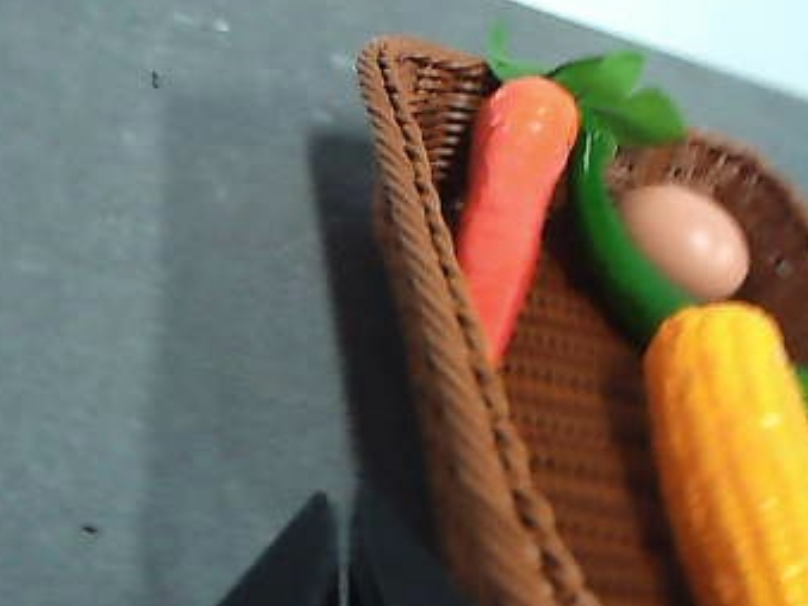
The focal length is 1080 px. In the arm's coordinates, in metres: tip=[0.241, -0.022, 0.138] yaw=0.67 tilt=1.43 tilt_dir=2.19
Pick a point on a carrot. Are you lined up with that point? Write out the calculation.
Carrot: pixel (511, 194)
Spot straight below the gripper: below the image
Offset right in the image ≈ 0.082 m
Offset up in the image ≈ 0.254 m
Image right, in the arm's axes = (cos(yaw), sin(yaw)) = (cos(0.67), sin(0.67)) = (0.784, 0.621)
Image up, in the arm's axes = (-sin(yaw), cos(yaw)) = (-0.621, 0.784)
Move = offset right × image right + offset up × image up = 0.082 × (0.784, 0.621) + 0.254 × (-0.621, 0.784) = (-0.093, 0.250) m
New position = tip + move = (0.241, -0.022) + (-0.093, 0.250) = (0.148, 0.228) m
Distance to move = √((-0.093)² + 0.250²) = 0.267 m
Lined up (within 0.02 m)? 0.267 ≥ 0.02, so no
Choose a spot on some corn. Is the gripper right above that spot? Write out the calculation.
Corn: pixel (761, 497)
Spot straight below the gripper: below the image
Offset right in the image ≈ 0.138 m
Offset up in the image ≈ 0.126 m
Image right, in the arm's axes = (cos(yaw), sin(yaw)) = (cos(0.67), sin(0.67)) = (0.784, 0.621)
Image up, in the arm's axes = (-sin(yaw), cos(yaw)) = (-0.621, 0.784)
Move = offset right × image right + offset up × image up = 0.138 × (0.784, 0.621) + 0.126 × (-0.621, 0.784) = (0.030, 0.184) m
New position = tip + move = (0.241, -0.022) + (0.030, 0.184) = (0.271, 0.162) m
Distance to move = √(0.030² + 0.184²) = 0.186 m
Lined up (within 0.02 m)? 0.186 ≥ 0.02, so no
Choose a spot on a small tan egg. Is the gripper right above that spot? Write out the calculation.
Small tan egg: pixel (682, 237)
Spot straight below the gripper: below the image
Offset right in the image ≈ 0.163 m
Offset up in the image ≈ 0.287 m
Image right, in the arm's axes = (cos(yaw), sin(yaw)) = (cos(0.67), sin(0.67)) = (0.784, 0.621)
Image up, in the arm's axes = (-sin(yaw), cos(yaw)) = (-0.621, 0.784)
Move = offset right × image right + offset up × image up = 0.163 × (0.784, 0.621) + 0.287 × (-0.621, 0.784) = (-0.050, 0.326) m
New position = tip + move = (0.241, -0.022) + (-0.050, 0.326) = (0.191, 0.304) m
Distance to move = √((-0.050)² + 0.326²) = 0.330 m
Lined up (within 0.02 m)? 0.330 ≥ 0.02, so no
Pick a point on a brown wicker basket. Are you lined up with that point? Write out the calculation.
Brown wicker basket: pixel (451, 406)
Spot straight below the gripper: below the image
Offset right in the image ≈ 0.047 m
Offset up in the image ≈ 0.112 m
Image right, in the arm's axes = (cos(yaw), sin(yaw)) = (cos(0.67), sin(0.67)) = (0.784, 0.621)
Image up, in the arm's axes = (-sin(yaw), cos(yaw)) = (-0.621, 0.784)
Move = offset right × image right + offset up × image up = 0.047 × (0.784, 0.621) + 0.112 × (-0.621, 0.784) = (-0.033, 0.117) m
New position = tip + move = (0.241, -0.022) + (-0.033, 0.117) = (0.208, 0.095) m
Distance to move = √((-0.033)² + 0.117²) = 0.122 m
Lined up (within 0.02 m)? 0.122 ≥ 0.02, so no
